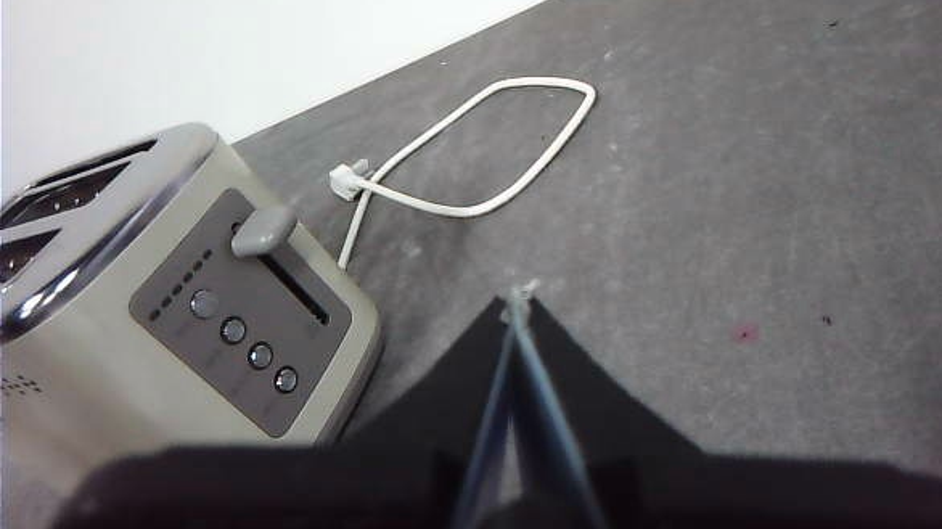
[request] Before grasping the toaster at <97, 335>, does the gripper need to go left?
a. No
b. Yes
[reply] b. Yes
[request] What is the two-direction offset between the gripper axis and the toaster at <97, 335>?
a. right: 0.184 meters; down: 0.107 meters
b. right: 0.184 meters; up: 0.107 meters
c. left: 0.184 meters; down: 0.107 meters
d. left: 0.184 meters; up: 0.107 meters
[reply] c. left: 0.184 meters; down: 0.107 meters
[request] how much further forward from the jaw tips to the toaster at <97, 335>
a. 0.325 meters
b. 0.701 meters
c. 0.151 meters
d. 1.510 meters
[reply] c. 0.151 meters
